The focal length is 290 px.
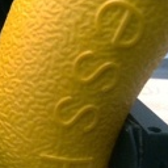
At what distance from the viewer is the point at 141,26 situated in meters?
0.067

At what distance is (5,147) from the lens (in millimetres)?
71

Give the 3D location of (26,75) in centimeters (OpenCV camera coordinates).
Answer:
(-1.3, -0.2, 6.7)

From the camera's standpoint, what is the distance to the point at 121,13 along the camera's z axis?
6.4 centimetres

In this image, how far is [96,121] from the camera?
7.2 centimetres

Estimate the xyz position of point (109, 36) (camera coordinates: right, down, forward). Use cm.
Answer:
(0.5, -1.0, 6.5)

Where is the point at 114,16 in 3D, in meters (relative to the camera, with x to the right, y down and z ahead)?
(0.006, -0.014, 0.064)

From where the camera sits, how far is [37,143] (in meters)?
0.069

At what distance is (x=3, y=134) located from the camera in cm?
7.0

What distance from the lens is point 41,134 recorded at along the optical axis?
0.069 meters

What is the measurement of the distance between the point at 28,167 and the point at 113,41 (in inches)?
1.45

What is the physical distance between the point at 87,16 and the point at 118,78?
0.016 meters

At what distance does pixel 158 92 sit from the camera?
0.518 metres

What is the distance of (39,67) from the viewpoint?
6.6 centimetres

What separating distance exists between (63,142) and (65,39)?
0.081ft
